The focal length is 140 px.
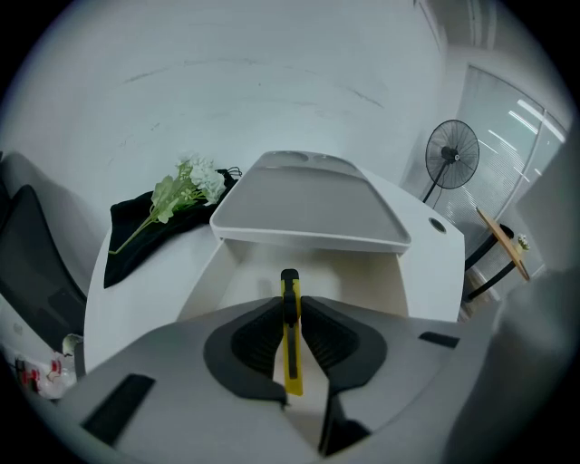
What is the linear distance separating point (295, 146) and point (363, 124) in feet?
1.373

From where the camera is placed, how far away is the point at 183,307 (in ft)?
0.243

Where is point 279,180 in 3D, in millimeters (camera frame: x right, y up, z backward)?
(-14, 68, -178)

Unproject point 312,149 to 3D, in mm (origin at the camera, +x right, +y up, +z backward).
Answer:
(87, 319, -485)

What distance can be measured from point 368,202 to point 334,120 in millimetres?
497

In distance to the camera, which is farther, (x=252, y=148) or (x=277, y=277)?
(x=252, y=148)

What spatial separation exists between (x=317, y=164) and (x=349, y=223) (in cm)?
15.8

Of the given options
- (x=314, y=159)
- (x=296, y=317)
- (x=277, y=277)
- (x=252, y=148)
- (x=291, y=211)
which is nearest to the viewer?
(x=296, y=317)

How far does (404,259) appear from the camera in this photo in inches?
7.83

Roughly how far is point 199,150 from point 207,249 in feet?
0.926

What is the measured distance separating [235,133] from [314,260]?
0.381m

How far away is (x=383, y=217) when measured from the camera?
0.140 m

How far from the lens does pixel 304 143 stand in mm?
448

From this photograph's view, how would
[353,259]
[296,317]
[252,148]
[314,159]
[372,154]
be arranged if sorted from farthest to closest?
[372,154]
[252,148]
[314,159]
[353,259]
[296,317]

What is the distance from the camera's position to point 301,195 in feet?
0.508

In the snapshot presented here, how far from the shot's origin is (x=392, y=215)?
0.473ft

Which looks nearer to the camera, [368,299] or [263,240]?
[263,240]

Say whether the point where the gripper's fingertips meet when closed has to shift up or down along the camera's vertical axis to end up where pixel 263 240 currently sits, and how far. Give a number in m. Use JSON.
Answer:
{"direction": "up", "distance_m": 0.046}

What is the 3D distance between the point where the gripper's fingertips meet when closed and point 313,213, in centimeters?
7.6

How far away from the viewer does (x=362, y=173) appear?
23.3 centimetres

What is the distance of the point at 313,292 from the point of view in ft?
0.470

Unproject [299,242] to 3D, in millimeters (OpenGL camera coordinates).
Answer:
(8, -9, -109)

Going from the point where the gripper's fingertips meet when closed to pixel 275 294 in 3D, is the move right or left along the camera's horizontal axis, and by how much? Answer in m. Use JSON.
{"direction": "left", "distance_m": 0.024}

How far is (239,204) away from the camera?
13.5cm

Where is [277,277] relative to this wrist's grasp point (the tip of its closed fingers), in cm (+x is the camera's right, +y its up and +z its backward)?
(-2.2, -0.1, -4.4)

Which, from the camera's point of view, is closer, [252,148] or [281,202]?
[281,202]

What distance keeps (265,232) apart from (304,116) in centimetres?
47.5
